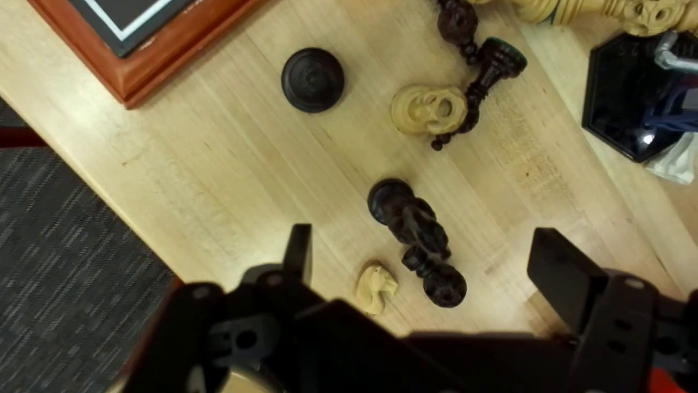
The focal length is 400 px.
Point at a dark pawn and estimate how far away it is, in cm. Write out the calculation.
Location: (456, 17)
Edges: (439, 32), (474, 32)
Size in the image = 474 − 439 = 35 px
True size ≈ 1.9 cm
Distance = focal length × true size / size in the image = 400 × 1.9 / 35 = 21.7 cm
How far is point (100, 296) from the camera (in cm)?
126.3
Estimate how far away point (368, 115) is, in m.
0.24
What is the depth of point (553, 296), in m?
0.14
